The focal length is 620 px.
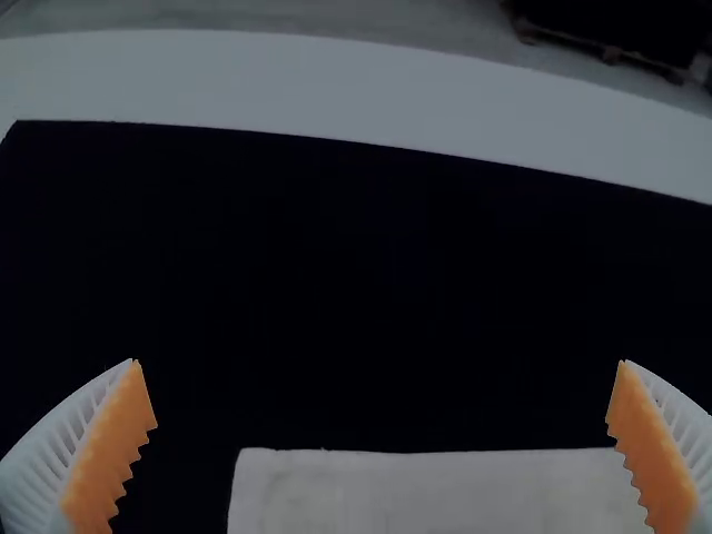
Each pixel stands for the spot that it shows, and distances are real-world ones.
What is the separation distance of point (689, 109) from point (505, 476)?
296.4 cm

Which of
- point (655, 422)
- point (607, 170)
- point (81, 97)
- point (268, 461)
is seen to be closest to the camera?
point (655, 422)

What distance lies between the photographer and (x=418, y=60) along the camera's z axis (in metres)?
0.743

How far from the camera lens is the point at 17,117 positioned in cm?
52.6

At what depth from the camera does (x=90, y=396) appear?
0.103 meters

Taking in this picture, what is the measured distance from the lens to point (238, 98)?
0.607 meters

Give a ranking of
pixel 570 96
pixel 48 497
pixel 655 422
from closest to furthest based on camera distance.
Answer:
pixel 48 497
pixel 655 422
pixel 570 96

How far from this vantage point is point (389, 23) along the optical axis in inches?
101.03

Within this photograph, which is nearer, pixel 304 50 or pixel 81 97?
pixel 81 97

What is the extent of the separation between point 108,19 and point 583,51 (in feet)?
7.709

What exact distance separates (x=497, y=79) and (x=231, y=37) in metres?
0.350

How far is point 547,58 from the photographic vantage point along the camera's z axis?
8.745ft

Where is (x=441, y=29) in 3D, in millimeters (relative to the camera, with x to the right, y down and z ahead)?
(244, -1155, 2635)

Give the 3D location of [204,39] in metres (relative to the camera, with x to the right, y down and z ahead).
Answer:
(-0.236, -0.305, 0.699)

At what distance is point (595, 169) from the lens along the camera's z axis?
0.641 meters

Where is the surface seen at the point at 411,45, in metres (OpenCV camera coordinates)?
(0.096, -0.992, 2.449)

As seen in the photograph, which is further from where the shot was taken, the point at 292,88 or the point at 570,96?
the point at 570,96

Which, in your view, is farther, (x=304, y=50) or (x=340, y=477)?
(x=304, y=50)

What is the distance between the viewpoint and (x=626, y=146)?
0.705m

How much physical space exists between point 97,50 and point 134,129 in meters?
0.235

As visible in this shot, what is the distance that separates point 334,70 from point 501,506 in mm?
529

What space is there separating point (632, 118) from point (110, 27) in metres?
2.291

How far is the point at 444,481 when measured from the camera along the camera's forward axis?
351 millimetres
